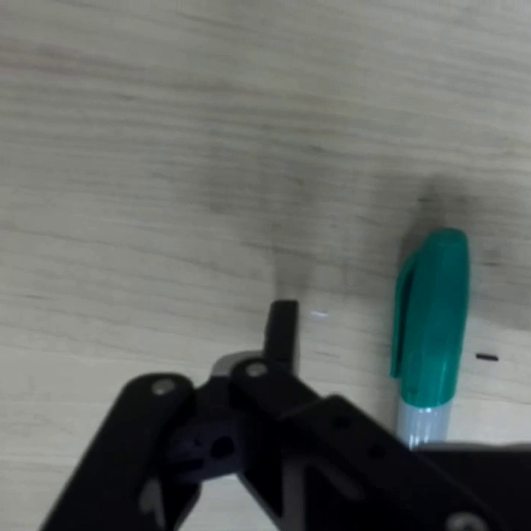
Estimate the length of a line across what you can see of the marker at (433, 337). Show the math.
Real span ≈ 2.1 cm
Opposite edges: (393, 335), (462, 340)
Apparent span = √((462 - 393)² + (340 - 335)²) = 69 px
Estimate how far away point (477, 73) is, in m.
0.15
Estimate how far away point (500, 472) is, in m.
0.09
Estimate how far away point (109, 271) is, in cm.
15.9
